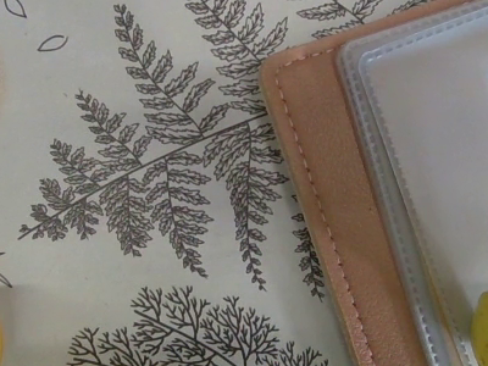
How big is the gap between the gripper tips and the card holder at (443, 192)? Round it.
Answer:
0.05 m
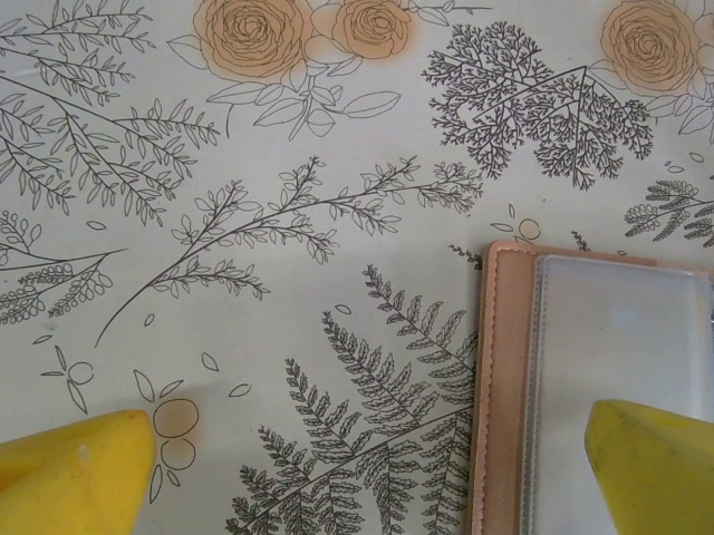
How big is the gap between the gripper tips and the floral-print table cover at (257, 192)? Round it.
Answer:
0.08 m
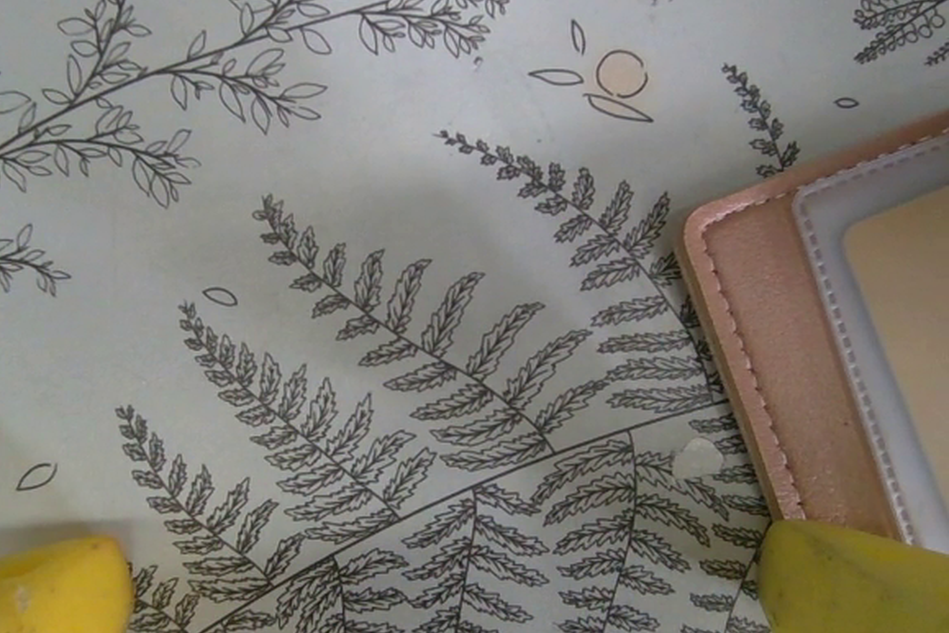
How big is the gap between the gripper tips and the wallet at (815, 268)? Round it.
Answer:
0.07 m
